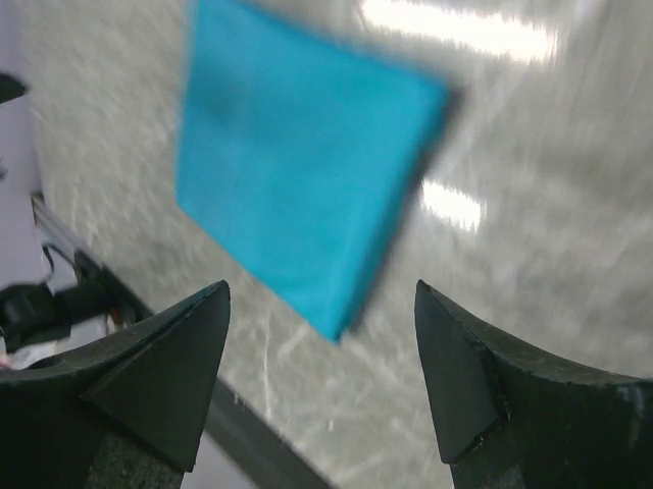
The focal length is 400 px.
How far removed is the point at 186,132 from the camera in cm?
35.8

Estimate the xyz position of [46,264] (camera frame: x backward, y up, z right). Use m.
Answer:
(-0.830, -0.046, -0.603)

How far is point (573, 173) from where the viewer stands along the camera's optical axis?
198 mm

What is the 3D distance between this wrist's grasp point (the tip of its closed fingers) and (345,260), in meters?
0.130

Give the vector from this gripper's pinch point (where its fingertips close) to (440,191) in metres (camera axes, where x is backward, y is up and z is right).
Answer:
(-0.095, 0.050, 0.070)

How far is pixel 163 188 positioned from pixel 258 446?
12.52 inches

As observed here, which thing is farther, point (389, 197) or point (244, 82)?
point (244, 82)

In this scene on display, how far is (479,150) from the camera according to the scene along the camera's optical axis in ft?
0.735

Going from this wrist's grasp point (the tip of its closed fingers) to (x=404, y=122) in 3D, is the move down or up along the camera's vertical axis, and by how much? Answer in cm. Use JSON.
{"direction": "up", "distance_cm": 8.6}

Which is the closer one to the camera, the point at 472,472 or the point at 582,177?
the point at 472,472

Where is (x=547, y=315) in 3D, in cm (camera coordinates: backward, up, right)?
(-22.5, -4.1, 12.0)

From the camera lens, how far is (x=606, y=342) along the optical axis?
0.688 ft

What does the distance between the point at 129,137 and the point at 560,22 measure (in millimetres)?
446

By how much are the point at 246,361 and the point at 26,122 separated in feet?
2.000

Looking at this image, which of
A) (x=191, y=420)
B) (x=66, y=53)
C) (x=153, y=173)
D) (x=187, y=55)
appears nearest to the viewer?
(x=191, y=420)

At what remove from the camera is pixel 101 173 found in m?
0.539

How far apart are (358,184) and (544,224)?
0.109 m

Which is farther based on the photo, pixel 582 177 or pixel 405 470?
pixel 405 470

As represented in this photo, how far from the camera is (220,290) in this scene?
0.455ft

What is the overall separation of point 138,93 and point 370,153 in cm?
31.4

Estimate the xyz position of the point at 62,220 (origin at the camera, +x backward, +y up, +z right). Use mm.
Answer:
(-692, 38, -474)

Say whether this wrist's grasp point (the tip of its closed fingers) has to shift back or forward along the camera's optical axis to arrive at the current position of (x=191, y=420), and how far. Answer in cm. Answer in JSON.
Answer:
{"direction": "back", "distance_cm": 3.8}

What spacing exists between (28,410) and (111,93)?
0.505 m

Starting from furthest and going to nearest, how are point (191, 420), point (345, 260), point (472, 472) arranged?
point (345, 260), point (191, 420), point (472, 472)

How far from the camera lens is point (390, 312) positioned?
295mm

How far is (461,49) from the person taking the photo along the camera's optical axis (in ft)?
0.705

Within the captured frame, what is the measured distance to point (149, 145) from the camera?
44.2 centimetres
